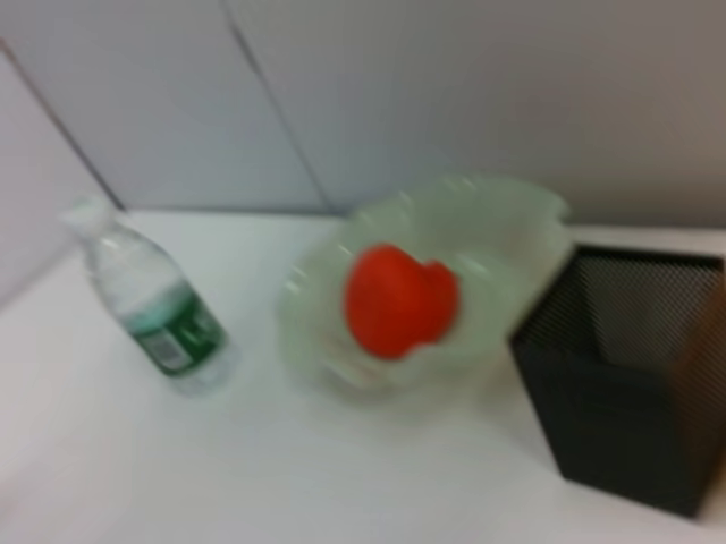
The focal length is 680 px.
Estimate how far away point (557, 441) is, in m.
0.342
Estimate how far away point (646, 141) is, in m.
0.481
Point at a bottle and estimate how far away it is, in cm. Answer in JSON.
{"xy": [160, 319], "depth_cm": 51.0}
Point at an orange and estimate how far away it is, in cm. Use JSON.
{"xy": [399, 299], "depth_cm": 46.2}
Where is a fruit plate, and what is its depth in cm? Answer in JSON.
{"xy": [511, 243], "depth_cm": 51.5}
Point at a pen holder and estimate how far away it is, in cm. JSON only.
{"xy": [624, 375], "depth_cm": 27.6}
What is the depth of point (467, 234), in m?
0.546
